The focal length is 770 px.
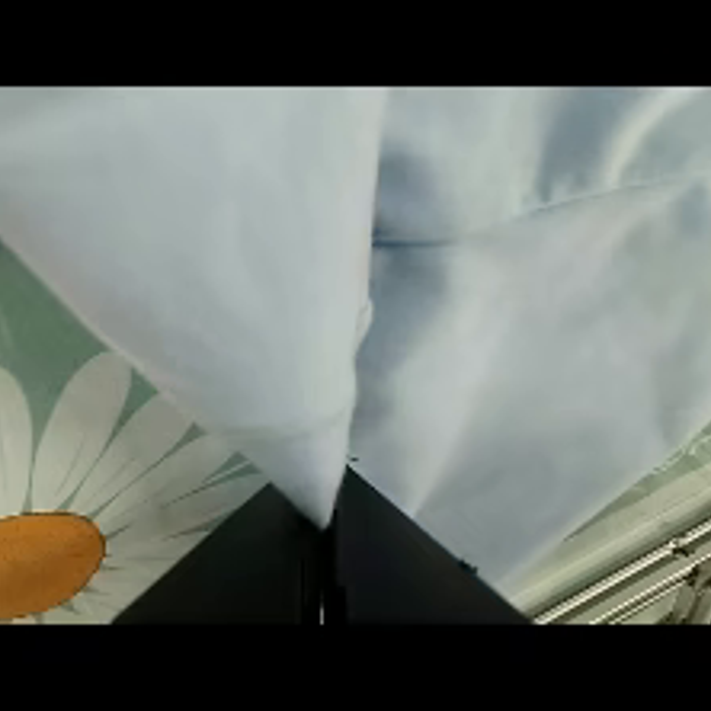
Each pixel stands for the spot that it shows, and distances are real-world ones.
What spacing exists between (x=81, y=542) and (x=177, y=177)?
93 millimetres

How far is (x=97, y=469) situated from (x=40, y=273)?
0.168ft

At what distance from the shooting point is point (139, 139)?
12.6 cm

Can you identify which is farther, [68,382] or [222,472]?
[222,472]

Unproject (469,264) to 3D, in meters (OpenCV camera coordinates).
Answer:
(0.026, -0.021, 0.178)

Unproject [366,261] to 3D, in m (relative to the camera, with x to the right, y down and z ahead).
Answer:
(0.002, -0.020, 0.162)

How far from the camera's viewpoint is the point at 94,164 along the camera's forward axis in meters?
0.126

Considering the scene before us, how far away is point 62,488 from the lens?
16.5cm

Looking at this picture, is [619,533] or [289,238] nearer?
[289,238]

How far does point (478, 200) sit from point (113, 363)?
0.279 ft

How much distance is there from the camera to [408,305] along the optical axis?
17.4 cm

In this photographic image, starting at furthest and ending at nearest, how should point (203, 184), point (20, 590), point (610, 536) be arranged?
point (610, 536), point (20, 590), point (203, 184)

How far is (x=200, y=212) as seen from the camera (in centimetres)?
13.8

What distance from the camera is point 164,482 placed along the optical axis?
17.7 cm

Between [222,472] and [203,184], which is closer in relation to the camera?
[203,184]

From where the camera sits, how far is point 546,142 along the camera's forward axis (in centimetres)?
17.4

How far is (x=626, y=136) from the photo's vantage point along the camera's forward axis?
0.181 metres

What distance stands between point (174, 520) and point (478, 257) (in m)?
0.097

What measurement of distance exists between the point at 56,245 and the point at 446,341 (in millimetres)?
92

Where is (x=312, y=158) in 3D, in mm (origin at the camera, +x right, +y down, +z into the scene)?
(-8, -36, 141)

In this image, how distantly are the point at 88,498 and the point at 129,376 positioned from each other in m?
0.034

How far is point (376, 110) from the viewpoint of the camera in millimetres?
143

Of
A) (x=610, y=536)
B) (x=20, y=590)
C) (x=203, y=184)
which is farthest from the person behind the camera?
(x=610, y=536)
